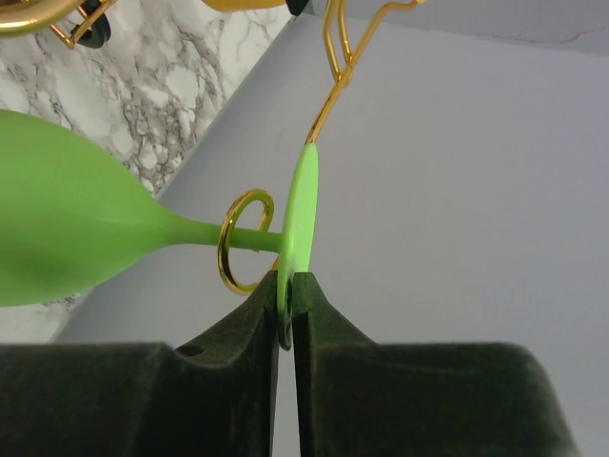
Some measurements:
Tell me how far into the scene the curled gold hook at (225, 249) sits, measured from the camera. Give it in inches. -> About 5.4 in from the camera.
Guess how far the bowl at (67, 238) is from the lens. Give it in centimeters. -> Roughly 12.3 cm.
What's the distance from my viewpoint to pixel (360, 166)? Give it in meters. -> I'd say 0.489 m.
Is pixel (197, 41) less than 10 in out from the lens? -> nope
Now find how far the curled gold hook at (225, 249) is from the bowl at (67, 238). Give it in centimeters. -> Roughly 5.2 cm in a straight line.
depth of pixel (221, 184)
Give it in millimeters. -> It's roughly 508 mm from the lens.
